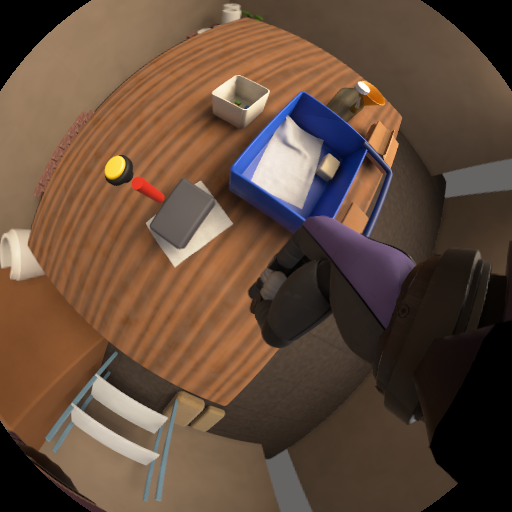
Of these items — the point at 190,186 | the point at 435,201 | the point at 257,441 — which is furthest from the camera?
the point at 435,201

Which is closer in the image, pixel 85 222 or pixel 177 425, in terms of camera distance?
pixel 85 222

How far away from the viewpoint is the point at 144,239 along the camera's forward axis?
1.320 ft

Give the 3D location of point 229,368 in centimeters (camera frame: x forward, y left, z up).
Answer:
(46.4, 7.7, -32.9)

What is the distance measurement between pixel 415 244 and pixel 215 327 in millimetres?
2232

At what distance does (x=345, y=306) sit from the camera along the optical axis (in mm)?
60

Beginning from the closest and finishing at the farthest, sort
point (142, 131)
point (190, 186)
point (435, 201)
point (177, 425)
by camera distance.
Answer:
point (190, 186)
point (142, 131)
point (177, 425)
point (435, 201)

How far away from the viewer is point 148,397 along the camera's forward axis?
1176 mm

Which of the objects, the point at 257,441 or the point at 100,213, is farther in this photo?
the point at 257,441

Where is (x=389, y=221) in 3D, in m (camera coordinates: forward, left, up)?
(1.432, -1.295, 0.335)

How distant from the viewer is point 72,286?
364 mm

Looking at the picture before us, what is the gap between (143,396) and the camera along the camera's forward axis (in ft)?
3.830

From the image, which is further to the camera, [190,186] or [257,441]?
[257,441]

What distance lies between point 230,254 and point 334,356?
1589mm

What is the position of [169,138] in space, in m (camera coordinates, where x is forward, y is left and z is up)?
(0.389, 0.235, 0.319)

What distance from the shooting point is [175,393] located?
1.218 m

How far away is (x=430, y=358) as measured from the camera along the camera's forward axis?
0.75 inches

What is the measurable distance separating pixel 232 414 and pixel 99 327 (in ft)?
5.427

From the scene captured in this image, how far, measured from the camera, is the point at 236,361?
0.465 metres

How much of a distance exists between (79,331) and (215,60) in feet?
5.594

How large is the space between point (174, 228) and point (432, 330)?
386 mm

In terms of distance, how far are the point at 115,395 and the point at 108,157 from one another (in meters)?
1.497

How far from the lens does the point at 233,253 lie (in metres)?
0.442
